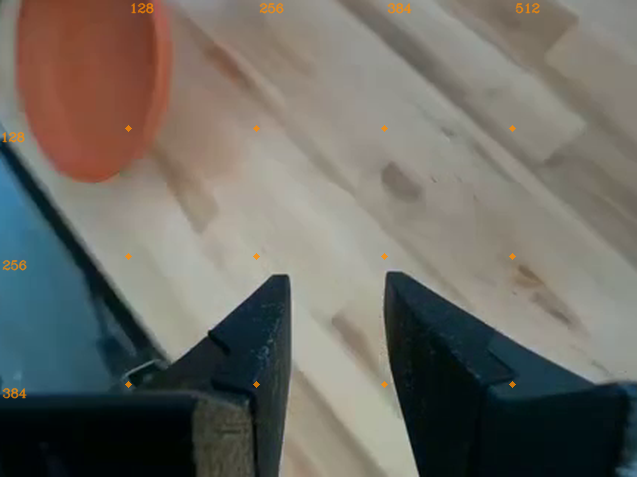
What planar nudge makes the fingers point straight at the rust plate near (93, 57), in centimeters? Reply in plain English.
19.7 centimeters left and 3.7 centimeters up in the gripper frame.
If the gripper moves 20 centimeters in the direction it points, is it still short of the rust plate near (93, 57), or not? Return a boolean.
True
